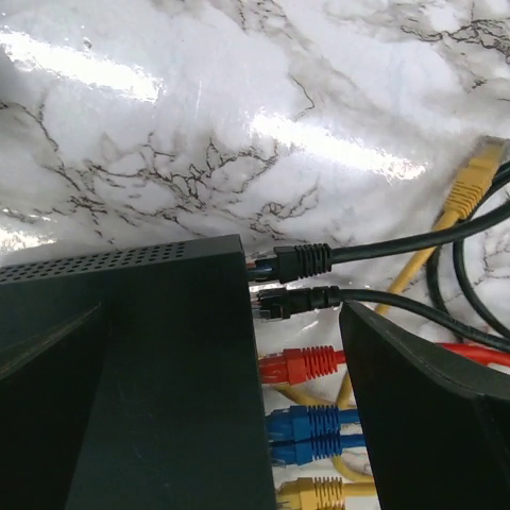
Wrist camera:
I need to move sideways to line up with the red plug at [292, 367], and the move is 2.8 cm to the right.
